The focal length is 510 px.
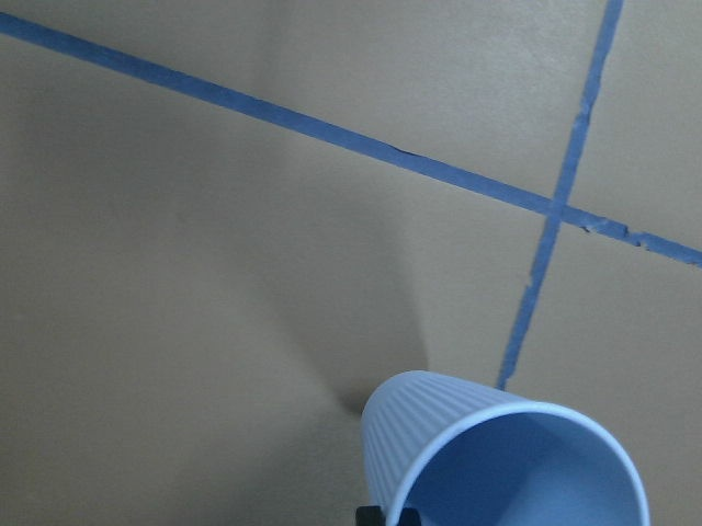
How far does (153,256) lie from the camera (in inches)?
10.32

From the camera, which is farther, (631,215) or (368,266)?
(631,215)

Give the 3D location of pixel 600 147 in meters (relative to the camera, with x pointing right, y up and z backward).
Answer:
(0.146, 0.070, -0.299)

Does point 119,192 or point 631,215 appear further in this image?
point 631,215

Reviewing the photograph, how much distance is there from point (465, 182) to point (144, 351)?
195 mm

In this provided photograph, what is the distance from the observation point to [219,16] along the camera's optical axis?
0.857 ft

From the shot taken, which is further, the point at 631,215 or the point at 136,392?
the point at 631,215

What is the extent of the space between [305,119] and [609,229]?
18.8cm

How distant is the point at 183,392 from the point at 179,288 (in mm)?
55

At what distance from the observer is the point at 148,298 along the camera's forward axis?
263 millimetres

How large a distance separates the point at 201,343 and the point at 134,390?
41 millimetres

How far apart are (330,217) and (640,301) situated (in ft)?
0.638

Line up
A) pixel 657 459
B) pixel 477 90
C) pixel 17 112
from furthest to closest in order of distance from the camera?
pixel 657 459 > pixel 477 90 > pixel 17 112

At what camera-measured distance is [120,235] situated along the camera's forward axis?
259 mm

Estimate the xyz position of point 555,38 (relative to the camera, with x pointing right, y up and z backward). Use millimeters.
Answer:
(117, 130, -291)

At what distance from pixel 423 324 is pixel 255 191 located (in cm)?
11.8

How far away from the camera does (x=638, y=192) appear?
11.97 inches

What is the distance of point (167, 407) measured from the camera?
10.52 inches

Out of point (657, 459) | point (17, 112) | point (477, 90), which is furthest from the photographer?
point (657, 459)

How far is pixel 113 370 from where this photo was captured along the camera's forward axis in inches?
10.32

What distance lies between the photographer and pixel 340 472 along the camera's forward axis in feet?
0.931

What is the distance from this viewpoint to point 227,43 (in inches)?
10.33

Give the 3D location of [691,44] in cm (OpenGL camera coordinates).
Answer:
(20.5, 13.4, -30.5)
